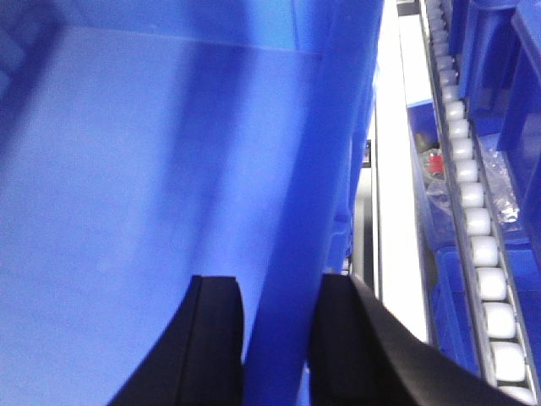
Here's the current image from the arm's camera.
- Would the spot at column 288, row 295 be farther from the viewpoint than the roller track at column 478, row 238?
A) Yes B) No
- B
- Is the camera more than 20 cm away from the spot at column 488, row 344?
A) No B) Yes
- B
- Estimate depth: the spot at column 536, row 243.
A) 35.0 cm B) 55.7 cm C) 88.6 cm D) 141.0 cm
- A
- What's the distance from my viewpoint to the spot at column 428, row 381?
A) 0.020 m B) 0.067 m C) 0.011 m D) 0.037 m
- B
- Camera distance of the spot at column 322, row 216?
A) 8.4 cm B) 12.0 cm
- B
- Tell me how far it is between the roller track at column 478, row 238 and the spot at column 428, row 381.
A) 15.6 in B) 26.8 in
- A
